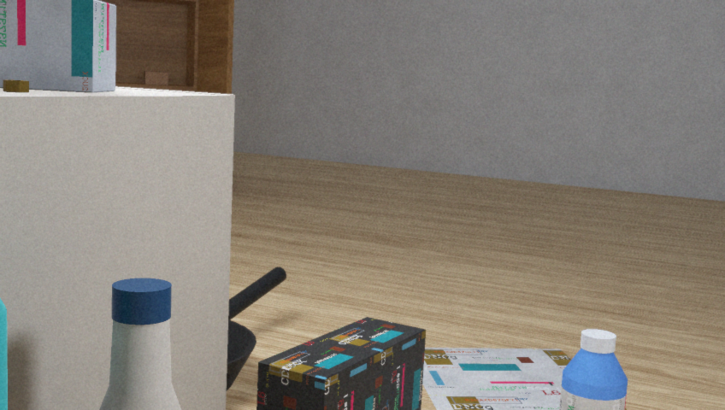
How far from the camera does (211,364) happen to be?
2.193 ft

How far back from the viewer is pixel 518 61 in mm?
3056

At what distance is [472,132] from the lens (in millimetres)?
3158

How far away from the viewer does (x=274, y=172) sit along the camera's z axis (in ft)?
9.669

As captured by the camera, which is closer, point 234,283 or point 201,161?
point 201,161

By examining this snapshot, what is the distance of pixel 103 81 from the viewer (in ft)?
1.927

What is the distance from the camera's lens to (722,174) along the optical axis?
9.206 feet

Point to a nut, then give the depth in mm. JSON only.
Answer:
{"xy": [15, 85], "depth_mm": 512}

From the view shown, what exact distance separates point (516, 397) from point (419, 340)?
0.617 ft

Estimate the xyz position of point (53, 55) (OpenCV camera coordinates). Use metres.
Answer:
(-0.197, -0.095, 0.563)

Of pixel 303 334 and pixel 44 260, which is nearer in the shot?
pixel 44 260

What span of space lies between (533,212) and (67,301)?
1.949 meters

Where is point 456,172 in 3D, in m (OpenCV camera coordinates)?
(0.343, -0.116, 3.200)

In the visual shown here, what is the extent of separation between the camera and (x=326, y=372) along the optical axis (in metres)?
0.719

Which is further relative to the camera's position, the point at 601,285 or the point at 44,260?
the point at 601,285

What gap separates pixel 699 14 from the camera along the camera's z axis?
278.4 centimetres

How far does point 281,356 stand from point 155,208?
0.223 metres

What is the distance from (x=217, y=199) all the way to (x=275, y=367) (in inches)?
6.42
